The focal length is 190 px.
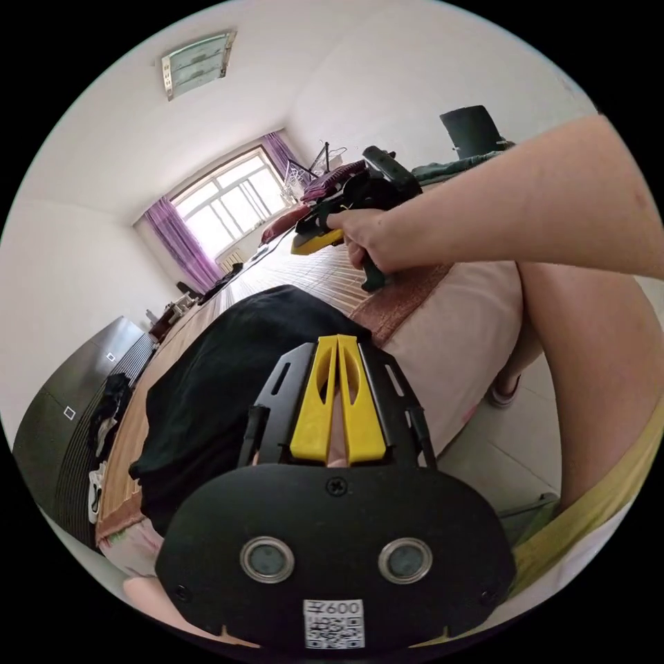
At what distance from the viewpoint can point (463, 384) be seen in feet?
0.736

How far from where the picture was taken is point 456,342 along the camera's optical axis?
22.3cm

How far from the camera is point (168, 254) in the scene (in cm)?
362.1

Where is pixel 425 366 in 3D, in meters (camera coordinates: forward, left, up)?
(0.218, -0.106, -0.031)

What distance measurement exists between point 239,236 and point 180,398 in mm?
5592

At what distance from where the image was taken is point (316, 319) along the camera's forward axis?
28.3 cm

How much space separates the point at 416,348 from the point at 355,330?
0.252 feet

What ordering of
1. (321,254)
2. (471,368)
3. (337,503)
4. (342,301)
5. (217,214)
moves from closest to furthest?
(337,503) → (471,368) → (342,301) → (321,254) → (217,214)

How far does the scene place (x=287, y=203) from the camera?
14.353ft

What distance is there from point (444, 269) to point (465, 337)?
0.350ft

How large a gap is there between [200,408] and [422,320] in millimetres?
349

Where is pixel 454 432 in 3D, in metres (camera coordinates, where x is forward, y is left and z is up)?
(0.236, -0.172, -0.136)

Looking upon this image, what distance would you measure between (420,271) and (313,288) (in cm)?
23.4

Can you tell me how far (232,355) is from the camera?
0.995 feet

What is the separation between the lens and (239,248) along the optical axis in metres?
4.568

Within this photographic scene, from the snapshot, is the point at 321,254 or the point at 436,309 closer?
the point at 436,309

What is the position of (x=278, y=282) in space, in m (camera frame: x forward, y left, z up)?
(0.616, 0.193, 0.190)

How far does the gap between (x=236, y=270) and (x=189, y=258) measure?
3623 millimetres

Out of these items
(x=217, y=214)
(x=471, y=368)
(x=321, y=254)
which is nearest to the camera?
(x=471, y=368)

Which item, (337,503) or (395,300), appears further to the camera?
(395,300)

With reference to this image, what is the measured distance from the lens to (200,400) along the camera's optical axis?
0.862 feet

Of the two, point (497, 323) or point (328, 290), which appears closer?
point (497, 323)

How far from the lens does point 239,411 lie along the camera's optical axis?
224mm
